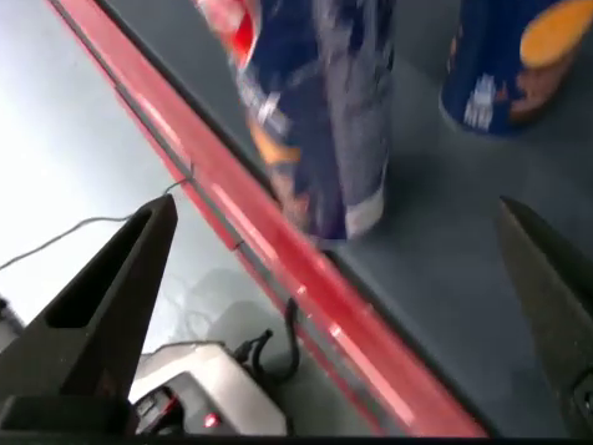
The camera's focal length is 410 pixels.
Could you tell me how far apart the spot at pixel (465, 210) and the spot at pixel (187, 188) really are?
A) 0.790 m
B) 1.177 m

B

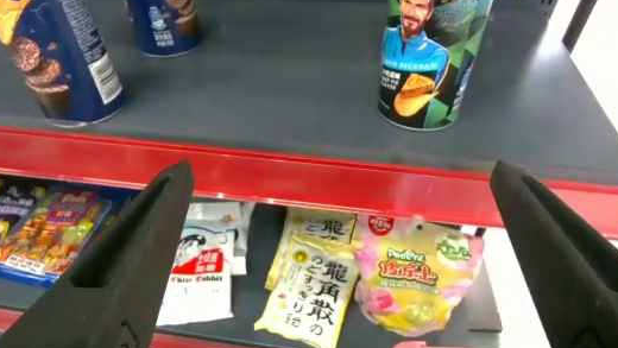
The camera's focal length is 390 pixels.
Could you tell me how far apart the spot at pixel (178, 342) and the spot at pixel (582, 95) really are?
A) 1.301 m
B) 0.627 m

B

